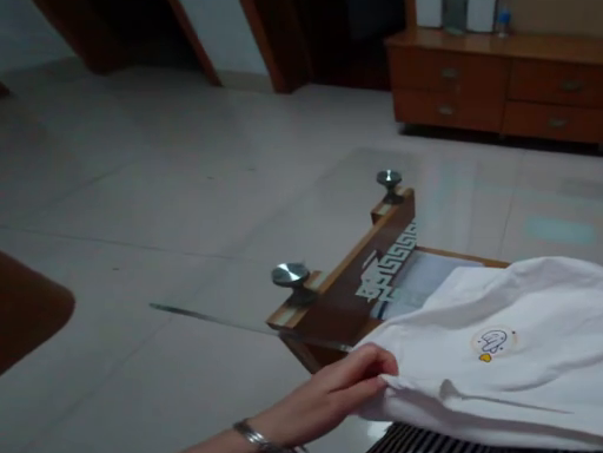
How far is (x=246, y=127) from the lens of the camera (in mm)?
2510

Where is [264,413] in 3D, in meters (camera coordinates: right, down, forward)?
(-0.033, 0.182, 0.280)

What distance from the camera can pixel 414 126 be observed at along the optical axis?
6.282 ft

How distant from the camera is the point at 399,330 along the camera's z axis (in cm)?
41.7

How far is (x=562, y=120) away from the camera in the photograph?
1494 mm

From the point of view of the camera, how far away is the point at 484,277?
0.42m

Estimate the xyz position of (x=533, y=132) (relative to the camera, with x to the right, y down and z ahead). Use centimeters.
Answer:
(100.7, -60.7, 157.6)

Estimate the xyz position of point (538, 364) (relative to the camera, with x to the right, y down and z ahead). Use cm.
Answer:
(23.4, 18.9, 31.2)

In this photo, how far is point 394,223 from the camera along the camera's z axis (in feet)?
2.74

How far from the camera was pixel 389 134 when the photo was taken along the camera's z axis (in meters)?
2.12

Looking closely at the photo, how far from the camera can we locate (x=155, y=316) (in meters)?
1.23

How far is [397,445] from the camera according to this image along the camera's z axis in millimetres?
333
